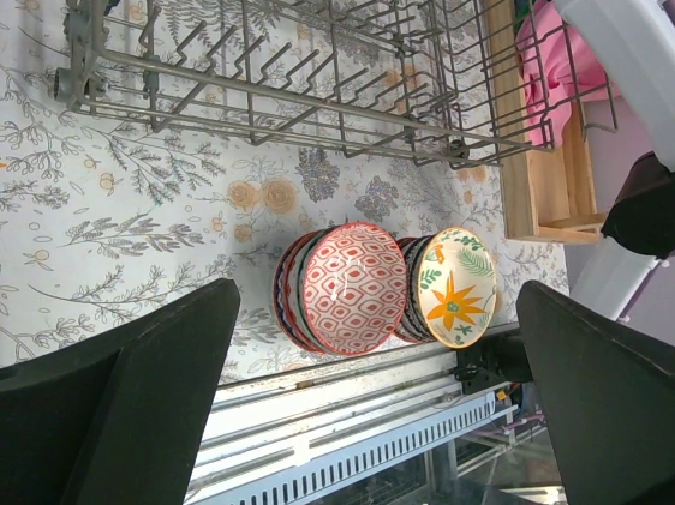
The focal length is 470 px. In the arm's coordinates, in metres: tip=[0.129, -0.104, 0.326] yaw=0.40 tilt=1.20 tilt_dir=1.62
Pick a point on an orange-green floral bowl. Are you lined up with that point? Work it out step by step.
Orange-green floral bowl: at (458, 274)
Going straight down, the gripper lands at: (127, 301)
Offset right in the picture ≈ 0.320 m
Offset up in the picture ≈ 0.035 m
Picture right, in the arm's axes = (cos(yaw), sin(yaw)) = (cos(0.40), sin(0.40)) = (0.921, 0.389)
Picture up, in the arm's axes = (-sin(yaw), cos(yaw)) = (-0.389, 0.921)
Move = offset right × picture right + offset up × picture up = 0.320 × (0.921, 0.389) + 0.035 × (-0.389, 0.921) = (0.281, 0.157) m
Target = tip + move = (0.129, -0.104) + (0.281, 0.157) = (0.410, 0.053) m
Distance to move = √(0.281² + 0.157²) = 0.322 m
Lined up (within 0.02 m)? 0.322 ≥ 0.02, so no
